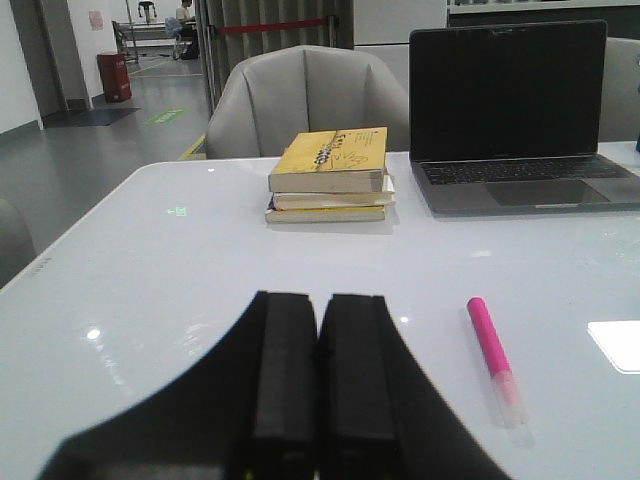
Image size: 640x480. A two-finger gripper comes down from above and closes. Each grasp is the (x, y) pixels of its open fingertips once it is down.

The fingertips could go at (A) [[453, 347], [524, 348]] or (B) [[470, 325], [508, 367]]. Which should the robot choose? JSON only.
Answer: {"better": "A", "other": "too_narrow"}

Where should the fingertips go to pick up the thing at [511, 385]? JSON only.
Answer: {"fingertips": [[465, 345], [511, 346]]}

